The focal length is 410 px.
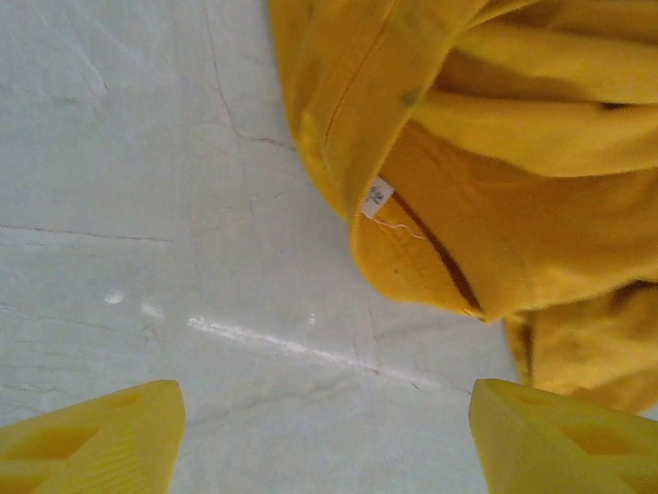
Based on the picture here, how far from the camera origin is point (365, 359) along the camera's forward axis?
0.604 feet

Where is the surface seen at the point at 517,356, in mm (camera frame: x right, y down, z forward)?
(92, 51, 190)

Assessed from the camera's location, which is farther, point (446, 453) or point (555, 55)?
point (446, 453)

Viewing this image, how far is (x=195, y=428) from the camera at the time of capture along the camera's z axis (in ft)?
0.604

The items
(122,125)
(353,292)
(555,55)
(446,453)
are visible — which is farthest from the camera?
(446,453)

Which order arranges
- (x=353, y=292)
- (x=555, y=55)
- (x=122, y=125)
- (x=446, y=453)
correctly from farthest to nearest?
(x=446, y=453), (x=353, y=292), (x=122, y=125), (x=555, y=55)

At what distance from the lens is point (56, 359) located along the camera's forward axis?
0.550 feet

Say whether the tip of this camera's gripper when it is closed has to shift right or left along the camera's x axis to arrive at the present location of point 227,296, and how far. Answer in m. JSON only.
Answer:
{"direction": "left", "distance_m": 0.041}

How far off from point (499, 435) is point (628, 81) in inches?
4.29

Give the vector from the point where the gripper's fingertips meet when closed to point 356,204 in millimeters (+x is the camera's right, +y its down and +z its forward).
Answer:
(9, -49, 33)

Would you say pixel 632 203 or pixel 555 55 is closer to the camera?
pixel 555 55

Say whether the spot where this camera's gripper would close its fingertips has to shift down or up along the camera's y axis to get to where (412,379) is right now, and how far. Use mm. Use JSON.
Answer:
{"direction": "down", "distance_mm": 26}

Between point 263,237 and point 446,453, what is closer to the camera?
point 263,237

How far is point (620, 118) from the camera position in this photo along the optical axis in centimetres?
12.4

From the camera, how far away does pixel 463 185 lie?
6.11 inches

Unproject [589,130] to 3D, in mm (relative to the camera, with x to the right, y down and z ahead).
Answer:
(85, -38, 127)

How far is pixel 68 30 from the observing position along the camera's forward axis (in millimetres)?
136

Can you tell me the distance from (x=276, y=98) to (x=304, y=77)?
0.054 ft

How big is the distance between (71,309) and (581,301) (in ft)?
0.690

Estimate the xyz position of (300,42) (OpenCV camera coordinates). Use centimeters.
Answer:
(-0.8, -6.9, 13.5)

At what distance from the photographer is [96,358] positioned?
0.556ft

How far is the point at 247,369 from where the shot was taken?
0.179 metres

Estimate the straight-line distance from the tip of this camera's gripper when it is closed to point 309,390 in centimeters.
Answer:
9.7

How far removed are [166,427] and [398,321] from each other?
0.117 metres

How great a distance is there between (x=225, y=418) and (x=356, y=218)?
0.386 ft

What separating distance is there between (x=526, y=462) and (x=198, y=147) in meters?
0.138

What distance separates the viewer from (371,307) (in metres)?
0.177
